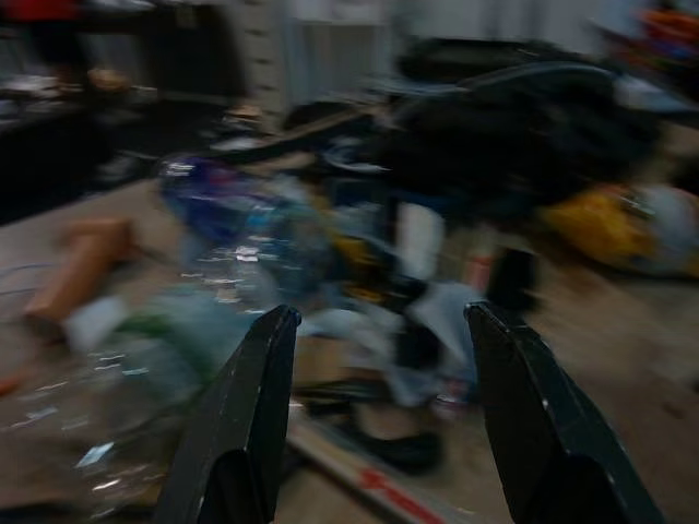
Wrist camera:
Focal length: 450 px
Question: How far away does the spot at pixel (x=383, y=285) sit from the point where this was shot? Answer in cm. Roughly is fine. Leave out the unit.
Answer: 29

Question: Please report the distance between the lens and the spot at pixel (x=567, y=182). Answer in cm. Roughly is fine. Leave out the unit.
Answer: 35

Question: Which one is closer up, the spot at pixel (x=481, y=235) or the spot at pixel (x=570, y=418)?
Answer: spot at pixel (x=570, y=418)

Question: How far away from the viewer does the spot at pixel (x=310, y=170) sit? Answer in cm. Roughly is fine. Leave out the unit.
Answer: 45

